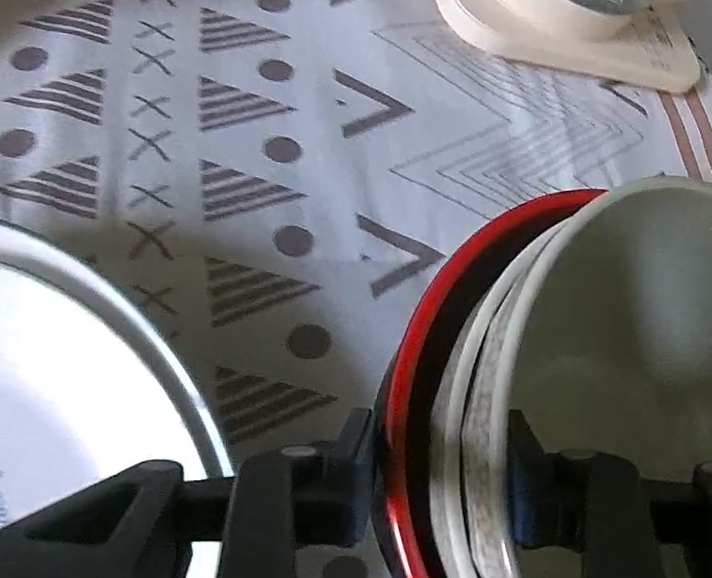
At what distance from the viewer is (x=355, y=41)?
1.053 ft

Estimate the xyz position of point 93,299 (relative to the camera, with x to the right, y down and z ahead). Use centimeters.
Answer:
(-8.2, 0.4, 19.0)

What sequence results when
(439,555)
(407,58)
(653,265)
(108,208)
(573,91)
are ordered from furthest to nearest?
(573,91)
(407,58)
(108,208)
(653,265)
(439,555)

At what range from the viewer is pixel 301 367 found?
0.25m

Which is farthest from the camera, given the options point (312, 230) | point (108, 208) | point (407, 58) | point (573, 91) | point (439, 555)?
point (573, 91)

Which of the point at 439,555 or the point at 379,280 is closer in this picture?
the point at 439,555

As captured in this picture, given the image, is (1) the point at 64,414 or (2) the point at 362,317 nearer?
(1) the point at 64,414

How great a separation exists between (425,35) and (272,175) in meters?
0.13

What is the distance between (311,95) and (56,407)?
0.18 m

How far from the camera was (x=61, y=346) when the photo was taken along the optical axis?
0.20m

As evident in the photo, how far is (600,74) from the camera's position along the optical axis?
1.238 feet

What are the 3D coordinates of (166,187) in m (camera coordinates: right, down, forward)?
(-0.079, -0.041, 0.258)

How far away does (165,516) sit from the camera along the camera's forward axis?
0.09 meters

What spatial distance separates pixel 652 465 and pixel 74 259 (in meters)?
0.20

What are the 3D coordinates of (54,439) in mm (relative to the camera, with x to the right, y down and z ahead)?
(-104, 51, 200)

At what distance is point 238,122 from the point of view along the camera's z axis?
28.2cm

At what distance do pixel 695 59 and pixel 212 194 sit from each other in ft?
1.23

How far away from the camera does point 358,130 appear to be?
0.997 feet

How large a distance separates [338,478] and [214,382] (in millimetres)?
138

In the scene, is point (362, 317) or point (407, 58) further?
point (407, 58)

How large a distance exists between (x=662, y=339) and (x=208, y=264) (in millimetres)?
171

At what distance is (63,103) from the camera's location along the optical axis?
25.2 centimetres

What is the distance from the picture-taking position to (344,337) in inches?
10.23
